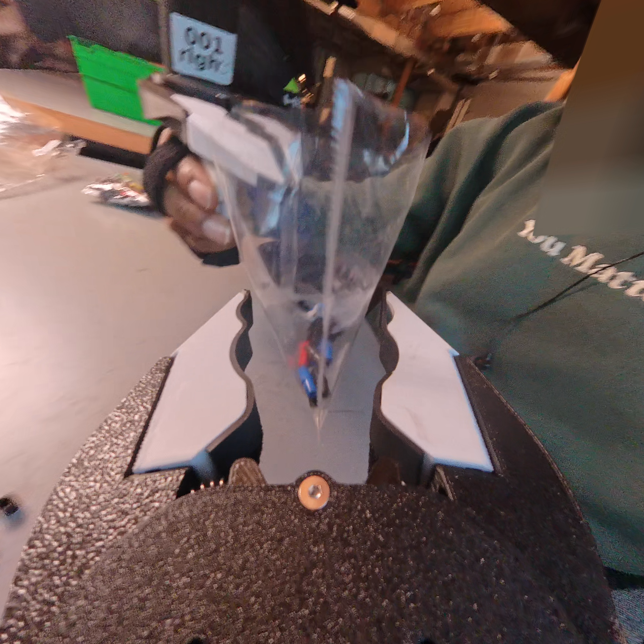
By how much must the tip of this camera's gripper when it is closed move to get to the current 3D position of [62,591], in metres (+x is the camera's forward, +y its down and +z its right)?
(-0.109, 0.058, -0.042)

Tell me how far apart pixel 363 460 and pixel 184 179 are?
0.744 ft

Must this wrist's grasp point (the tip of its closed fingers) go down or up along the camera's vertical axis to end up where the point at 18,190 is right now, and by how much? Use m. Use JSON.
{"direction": "up", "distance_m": 0.159}

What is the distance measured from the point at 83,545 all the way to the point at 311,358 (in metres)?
0.074

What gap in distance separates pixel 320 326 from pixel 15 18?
103.6 cm

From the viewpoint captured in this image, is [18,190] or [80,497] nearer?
[80,497]

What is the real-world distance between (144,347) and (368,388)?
0.684ft

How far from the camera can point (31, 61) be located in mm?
641

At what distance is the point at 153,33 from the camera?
0.656 meters

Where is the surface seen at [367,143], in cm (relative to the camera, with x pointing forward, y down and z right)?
(7.9, -5.2, 1.3)

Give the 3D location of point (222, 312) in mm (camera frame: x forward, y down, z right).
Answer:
(114, -4, -42)

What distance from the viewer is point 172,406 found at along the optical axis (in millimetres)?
74

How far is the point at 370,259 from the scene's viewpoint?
0.096 m

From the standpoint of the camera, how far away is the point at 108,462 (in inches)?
2.38

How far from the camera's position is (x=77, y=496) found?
55 mm

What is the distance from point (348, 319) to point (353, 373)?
17.4 centimetres

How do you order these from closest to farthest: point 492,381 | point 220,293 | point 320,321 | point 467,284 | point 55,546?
1. point 55,546
2. point 320,321
3. point 492,381
4. point 467,284
5. point 220,293

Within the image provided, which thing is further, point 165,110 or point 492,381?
point 492,381

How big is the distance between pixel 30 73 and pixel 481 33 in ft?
21.852

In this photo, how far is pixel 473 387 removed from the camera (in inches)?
3.17

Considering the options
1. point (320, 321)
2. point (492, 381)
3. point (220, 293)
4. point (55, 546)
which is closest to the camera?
point (55, 546)

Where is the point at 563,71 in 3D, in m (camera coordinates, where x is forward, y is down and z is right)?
(3.784, -3.506, 3.380)

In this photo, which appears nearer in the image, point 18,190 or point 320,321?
point 320,321

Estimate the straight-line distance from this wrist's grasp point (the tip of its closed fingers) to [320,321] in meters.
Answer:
0.054

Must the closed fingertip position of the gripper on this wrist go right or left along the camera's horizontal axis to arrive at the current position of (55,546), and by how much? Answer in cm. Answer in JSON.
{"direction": "left", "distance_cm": 4.7}

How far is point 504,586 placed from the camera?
41 millimetres

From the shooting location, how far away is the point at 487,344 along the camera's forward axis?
25.0 cm
